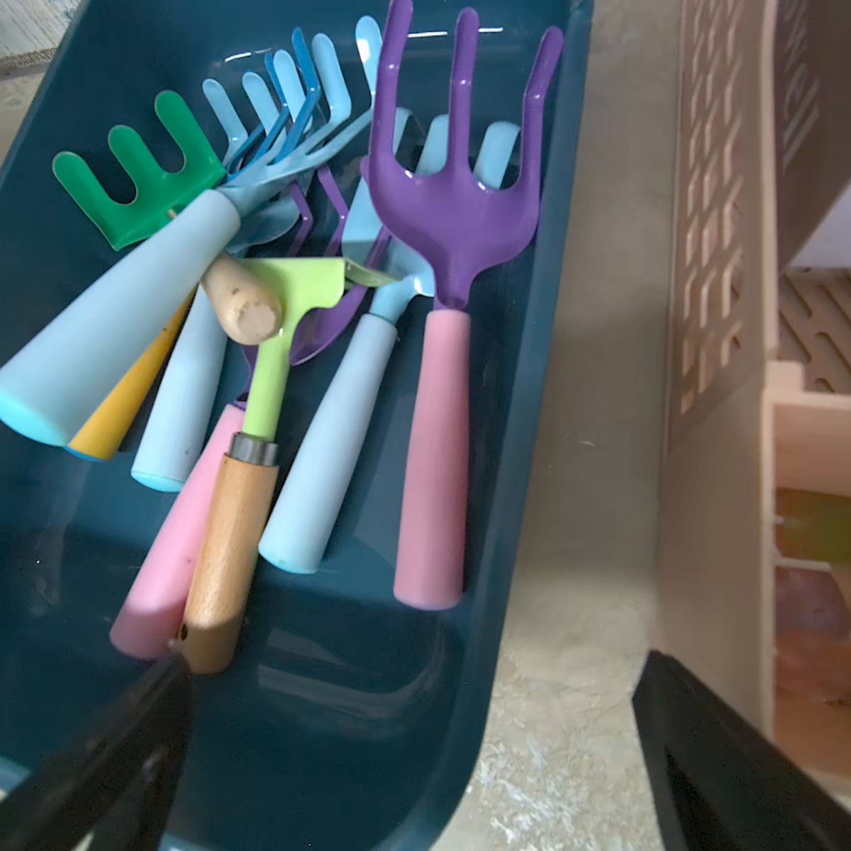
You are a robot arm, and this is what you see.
Is the purple hand fork located at (455, 191) at a distance of less than 0.4 metres from the tips of the gripper fingers? (yes/no) Yes
